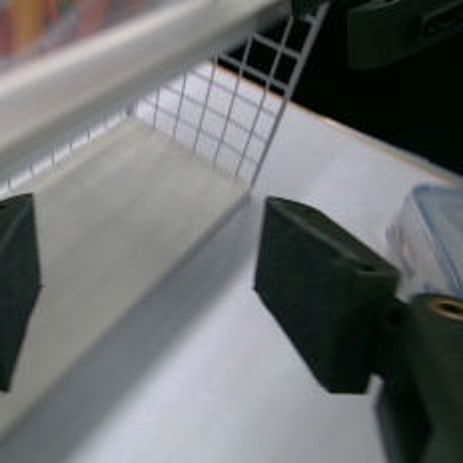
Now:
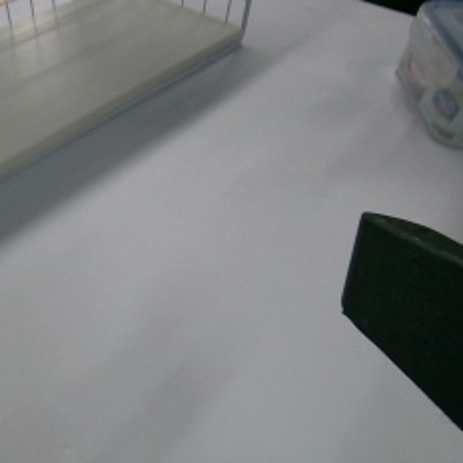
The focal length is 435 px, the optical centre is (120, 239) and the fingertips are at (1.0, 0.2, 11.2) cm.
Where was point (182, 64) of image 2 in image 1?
[203, 236]
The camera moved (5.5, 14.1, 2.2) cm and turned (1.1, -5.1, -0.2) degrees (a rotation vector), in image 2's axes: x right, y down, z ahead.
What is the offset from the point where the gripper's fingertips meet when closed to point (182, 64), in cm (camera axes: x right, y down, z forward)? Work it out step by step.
In image 1: (203, 236)
Lens distortion: small
Corrected for the turn = (203, 236) rotated by (-1.1, 5.1, 0.2) degrees = (244, 245)
Disparity in y = 245 - 64 = 181 px
Pixels from centre = 245 - 239 = 6 px
Depth = (focal length × move down - pixels from centre × move ahead) / disparity = (435 × 14.1 - 6 × 2.2) / 181 = (6133.5 - 13.2) / 181 = 6120.3 / 181 = 33.8 cm
Right of the camera = (x - centre x) × depth / focal length = (182 - 120) × 33.8 / 435 = 4.8 cm
Down from the camera = (y - centre y) × depth / focal length = (64 - 239) × 33.8 / 435 = -13.6 cm
Offset = (right, down, depth) - fingertips = (4.8, -13.6, 33.8) - (1.0, 0.2, 11.2) = (3.8, -13.8, 22.6) cm
Is that point where the fingertips would close? no
